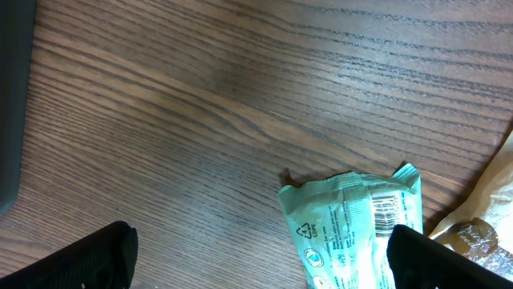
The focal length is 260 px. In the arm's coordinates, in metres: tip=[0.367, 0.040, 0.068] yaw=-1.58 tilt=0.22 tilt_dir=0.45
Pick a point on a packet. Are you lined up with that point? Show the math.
Packet: at (345, 211)
Going straight down, the gripper lands at: (267, 167)
Error right in the image ≈ 0.046 m
Error up in the image ≈ -0.019 m
Image right, in the arm's axes = (cos(yaw), sin(yaw)) = (cos(-1.58), sin(-1.58)) = (-0.009, -1.000)
Image up, in the arm's axes = (-sin(yaw), cos(yaw)) = (1.000, -0.009)
Move = error right × image right + error up × image up = 0.046 × (-0.009, -1.000) + (-0.019) × (1.000, -0.009) = (-0.019, -0.046) m
New position = tip + move = (0.367, 0.040) + (-0.019, -0.046) = (0.348, -0.006) m
Length of the move = √((-0.019)² + (-0.046)²) = 0.050 m
Lined up (within 0.02 m)? 0.050 ≥ 0.02, so no
